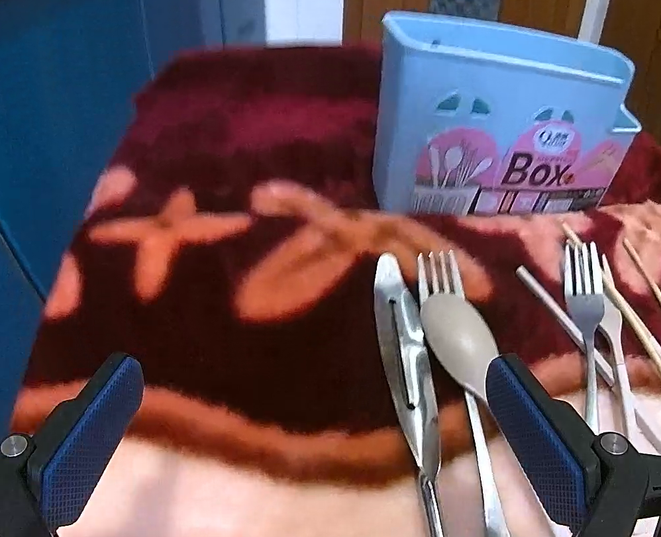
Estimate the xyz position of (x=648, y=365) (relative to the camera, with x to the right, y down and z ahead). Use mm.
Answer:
(181, 59, 176)

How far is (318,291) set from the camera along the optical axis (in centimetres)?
20.8

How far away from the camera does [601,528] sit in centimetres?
4.6

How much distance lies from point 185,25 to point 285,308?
89.6 cm

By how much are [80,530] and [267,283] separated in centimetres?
15.3

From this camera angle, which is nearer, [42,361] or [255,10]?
[42,361]

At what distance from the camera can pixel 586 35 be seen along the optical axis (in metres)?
1.088

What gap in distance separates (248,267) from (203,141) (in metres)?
0.142

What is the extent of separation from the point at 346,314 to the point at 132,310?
0.110 meters

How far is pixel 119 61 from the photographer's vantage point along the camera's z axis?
2.014 ft

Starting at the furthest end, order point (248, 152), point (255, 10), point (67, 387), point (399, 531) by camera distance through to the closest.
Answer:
point (255, 10) > point (248, 152) > point (67, 387) > point (399, 531)

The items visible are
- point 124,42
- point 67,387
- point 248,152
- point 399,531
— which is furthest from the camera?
point 124,42

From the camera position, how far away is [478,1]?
3.707ft

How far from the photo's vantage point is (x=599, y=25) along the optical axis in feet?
3.262

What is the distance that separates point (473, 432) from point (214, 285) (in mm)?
145

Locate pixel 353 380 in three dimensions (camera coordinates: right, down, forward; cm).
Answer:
(1.0, 5.0, 17.7)

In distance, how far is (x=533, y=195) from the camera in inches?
9.94

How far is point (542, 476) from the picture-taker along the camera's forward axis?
74 millimetres

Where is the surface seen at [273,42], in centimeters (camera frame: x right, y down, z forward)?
(-21.3, -85.5, 137.5)

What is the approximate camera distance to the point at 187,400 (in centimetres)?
16.5

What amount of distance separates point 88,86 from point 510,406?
0.731 meters

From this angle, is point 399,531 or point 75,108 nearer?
point 399,531

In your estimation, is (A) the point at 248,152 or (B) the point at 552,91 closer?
(B) the point at 552,91
